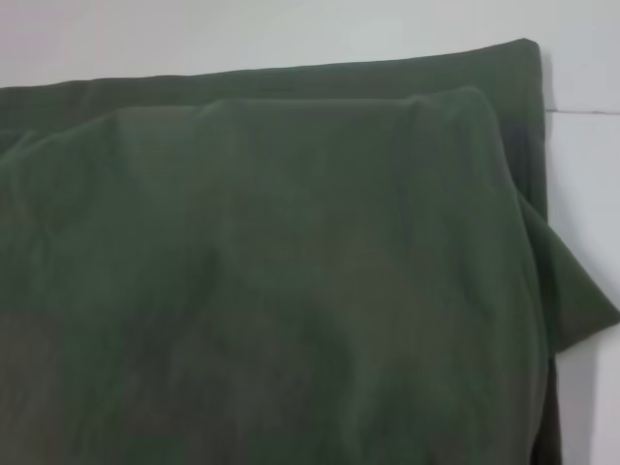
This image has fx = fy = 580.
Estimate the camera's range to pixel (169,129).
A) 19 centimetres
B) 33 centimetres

B

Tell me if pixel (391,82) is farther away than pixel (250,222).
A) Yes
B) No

A

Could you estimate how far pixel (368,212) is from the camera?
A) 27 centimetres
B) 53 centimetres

A

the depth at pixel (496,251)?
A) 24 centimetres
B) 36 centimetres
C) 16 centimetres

A

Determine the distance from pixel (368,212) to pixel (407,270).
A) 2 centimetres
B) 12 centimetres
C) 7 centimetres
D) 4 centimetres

D

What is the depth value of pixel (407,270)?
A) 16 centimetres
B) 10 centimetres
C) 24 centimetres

C

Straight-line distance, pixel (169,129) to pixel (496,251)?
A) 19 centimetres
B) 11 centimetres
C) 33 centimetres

A

